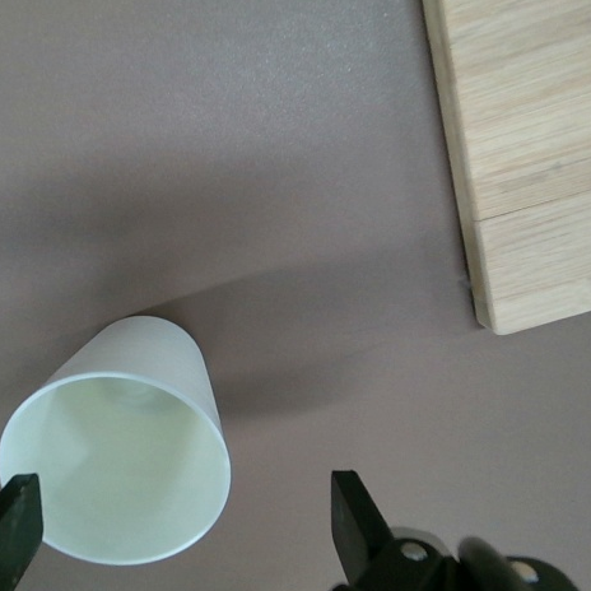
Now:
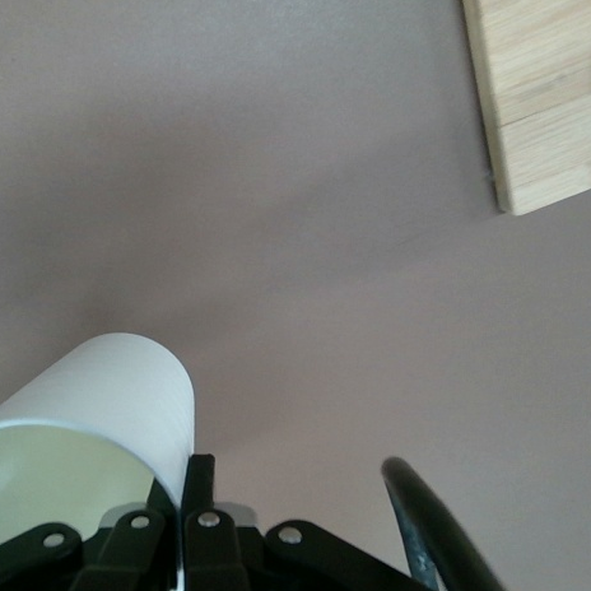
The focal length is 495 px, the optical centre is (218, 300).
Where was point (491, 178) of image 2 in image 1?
[467, 284]
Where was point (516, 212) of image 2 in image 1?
[498, 330]
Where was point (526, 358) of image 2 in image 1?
[509, 512]
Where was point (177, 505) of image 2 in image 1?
on the gripper
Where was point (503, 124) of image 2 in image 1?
[482, 218]
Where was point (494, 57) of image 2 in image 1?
[471, 134]
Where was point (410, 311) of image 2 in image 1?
[360, 441]
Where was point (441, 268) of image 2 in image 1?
[401, 390]
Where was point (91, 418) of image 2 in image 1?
moved
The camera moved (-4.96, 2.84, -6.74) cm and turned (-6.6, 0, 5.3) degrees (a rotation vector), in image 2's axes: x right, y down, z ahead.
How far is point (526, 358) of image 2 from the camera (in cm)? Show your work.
In image 1: (509, 512)
Lens distortion: small
With the camera's turn undone = (509, 512) rotated by (6.6, 0, -5.3) degrees = (513, 421)
Shift in y = 421 - 358 = 63 px
Pixels from centre = 421 - 300 = 121 px
Depth = (focal length * move down - pixels from centre * move ahead) / shift = (495 * 2.84 - 121 * (-6.74)) / 63 = (1405.8 - (-815.54)) / 63 = 2221.34 / 63 = 35.3 cm
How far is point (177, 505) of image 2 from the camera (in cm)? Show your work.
In image 1: it moves with the camera, so can't triangulate
Depth ≈ 12.9 cm
